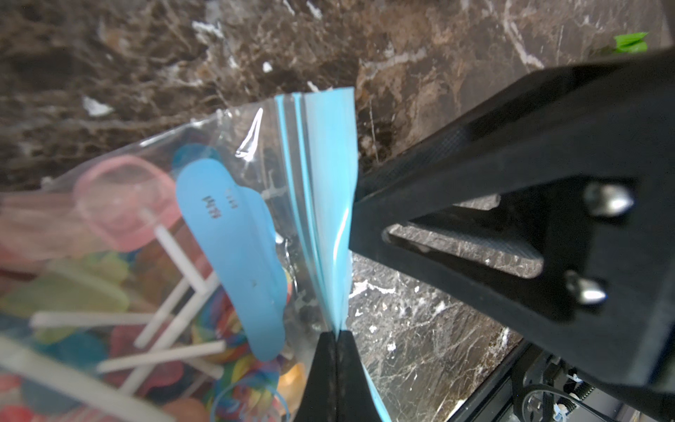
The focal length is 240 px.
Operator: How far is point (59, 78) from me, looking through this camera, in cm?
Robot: 6.2 centimetres
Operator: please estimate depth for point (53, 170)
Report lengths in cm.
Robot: 6.4 centimetres
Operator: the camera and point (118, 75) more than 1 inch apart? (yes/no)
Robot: yes
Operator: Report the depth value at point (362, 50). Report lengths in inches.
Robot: 4.0 inches
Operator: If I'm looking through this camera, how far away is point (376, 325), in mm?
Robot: 125 millimetres
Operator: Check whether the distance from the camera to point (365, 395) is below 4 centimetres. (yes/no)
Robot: no
